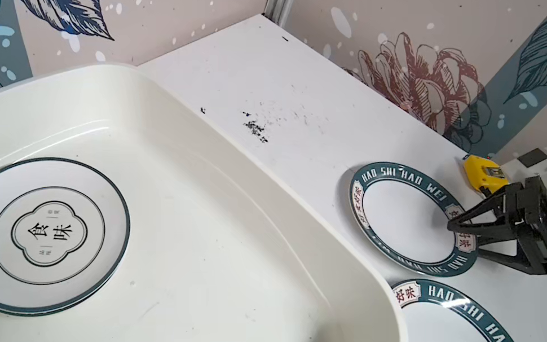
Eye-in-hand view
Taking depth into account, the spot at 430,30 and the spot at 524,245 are 40.2 cm apart.
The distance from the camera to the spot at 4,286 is 31.1 cm.
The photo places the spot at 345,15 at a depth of 83.6 cm.
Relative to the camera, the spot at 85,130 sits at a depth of 46.9 cm.
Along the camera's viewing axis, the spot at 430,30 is 76.3 cm out.
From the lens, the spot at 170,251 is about 41.8 cm away.
